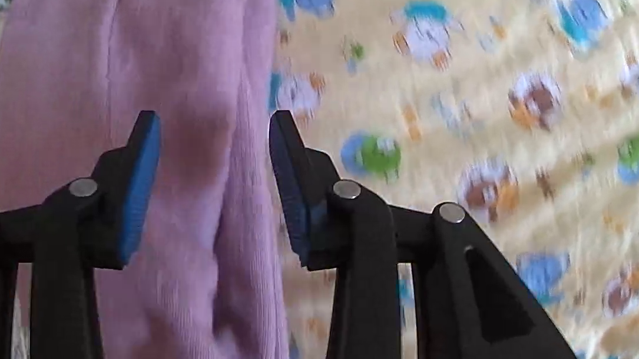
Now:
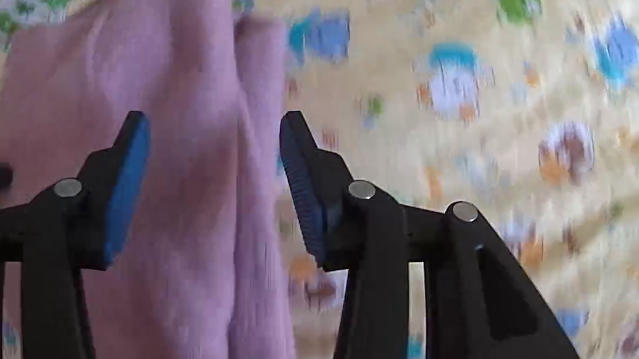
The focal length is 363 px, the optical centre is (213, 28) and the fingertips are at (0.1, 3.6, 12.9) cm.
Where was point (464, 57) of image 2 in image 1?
[436, 12]
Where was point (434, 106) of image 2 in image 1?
[411, 53]
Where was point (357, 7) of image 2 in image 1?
out of view
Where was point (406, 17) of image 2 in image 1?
out of view
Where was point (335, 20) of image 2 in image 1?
out of view
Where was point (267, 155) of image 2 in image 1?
[259, 102]
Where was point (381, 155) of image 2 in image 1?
[363, 96]
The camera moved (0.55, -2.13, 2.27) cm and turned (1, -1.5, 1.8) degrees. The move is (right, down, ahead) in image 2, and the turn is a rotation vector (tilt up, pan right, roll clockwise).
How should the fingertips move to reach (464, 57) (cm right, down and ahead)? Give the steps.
Match in image 1: (436, 12)
Lens distortion: too large to triangulate
Depth ~ 12.8 cm
Right of the camera ~ 10.8 cm
Down from the camera ~ 1.3 cm
Offset = (right, down, depth) - fingertips = (10.8, 1.3, 12.8) - (0.1, 3.6, 12.9) = (10.7, -2.3, -0.1) cm
Would closing now pinch that exact spot? no
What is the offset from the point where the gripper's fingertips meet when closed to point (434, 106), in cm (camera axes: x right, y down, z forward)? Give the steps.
Match in image 1: (411, 53)
Lens distortion: too large to triangulate
Depth ~ 13.0 cm
Right of the camera ~ 9.4 cm
Down from the camera ~ 3.3 cm
Offset = (right, down, depth) - fingertips = (9.4, 3.3, 13.0) - (0.1, 3.6, 12.9) = (9.3, -0.3, 0.1) cm
Would closing now pinch that exact spot? no
